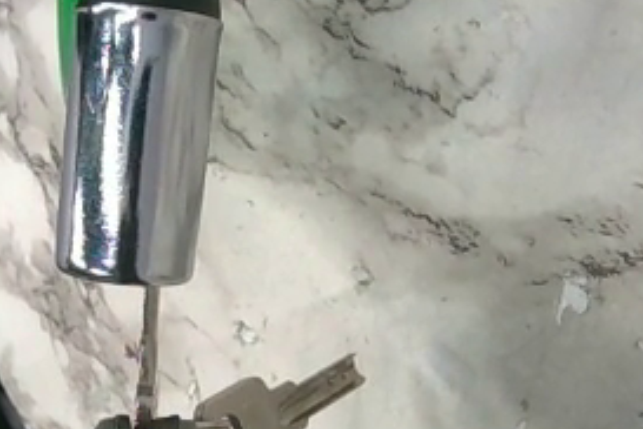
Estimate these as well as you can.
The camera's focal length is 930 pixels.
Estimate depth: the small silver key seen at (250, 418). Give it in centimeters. 15.5
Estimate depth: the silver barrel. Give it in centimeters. 12.7
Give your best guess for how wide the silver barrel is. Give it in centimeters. 2.0
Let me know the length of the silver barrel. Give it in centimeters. 3.9
